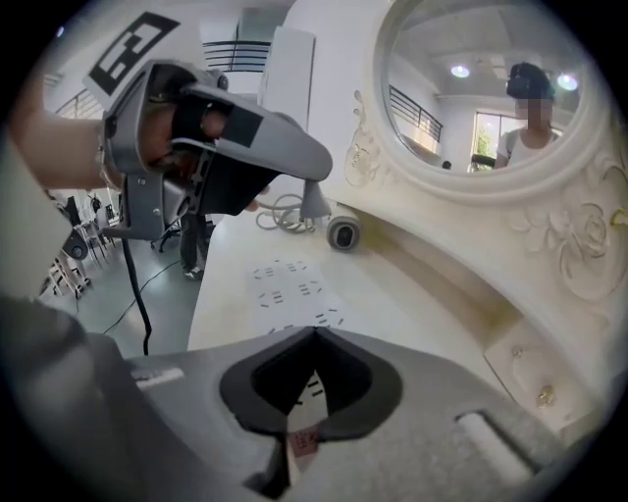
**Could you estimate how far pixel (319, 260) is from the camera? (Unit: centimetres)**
25.8 centimetres

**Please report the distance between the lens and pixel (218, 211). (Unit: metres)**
0.120 metres

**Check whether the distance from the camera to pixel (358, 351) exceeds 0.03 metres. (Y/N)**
Y

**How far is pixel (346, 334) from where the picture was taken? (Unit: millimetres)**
89 millimetres

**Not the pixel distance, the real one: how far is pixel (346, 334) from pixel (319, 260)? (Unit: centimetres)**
17.4 centimetres

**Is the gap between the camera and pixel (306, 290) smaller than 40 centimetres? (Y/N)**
Y

